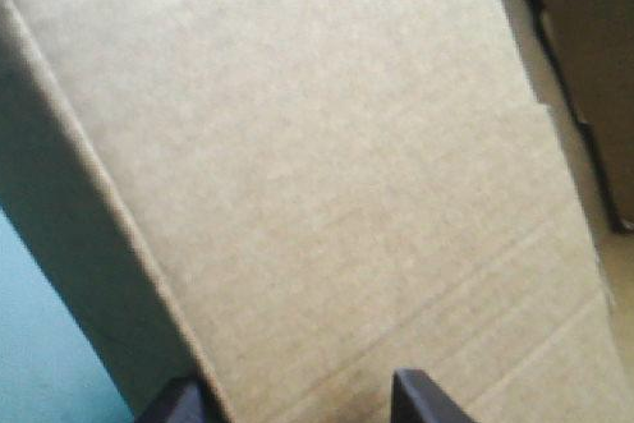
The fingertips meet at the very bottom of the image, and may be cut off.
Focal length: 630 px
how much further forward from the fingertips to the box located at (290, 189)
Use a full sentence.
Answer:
Along where the gripper points, the separation between its tips and the box located at (290, 189) is 2.2 cm.
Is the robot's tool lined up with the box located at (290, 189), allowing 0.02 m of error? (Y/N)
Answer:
N
